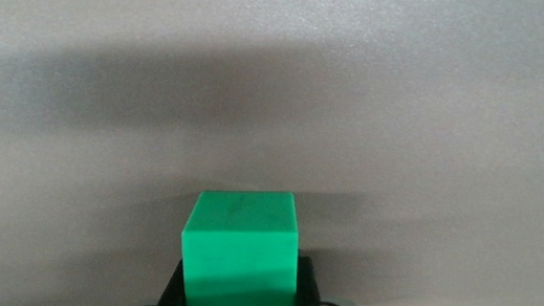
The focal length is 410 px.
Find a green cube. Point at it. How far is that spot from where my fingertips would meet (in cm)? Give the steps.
Where the fingertips would meet: at (245, 279), depth ~ 16.4 cm
Green cube: at (240, 234), depth ~ 12.4 cm
Ahead = object depth - fingertip depth = 12.4 - 16.4 = -4.0 cm
Right of the fingertips ~ 0.1 cm
Down from the fingertips ~ -2.8 cm
Straight-line distance = sqrt(ahead**2 + right**2 + down**2) = sqrt((-4.0)**2 + 0.1**2 + (-2.8)**2) = 4.9 cm
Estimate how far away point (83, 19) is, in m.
0.14
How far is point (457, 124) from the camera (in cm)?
14.8
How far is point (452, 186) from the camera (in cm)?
15.4
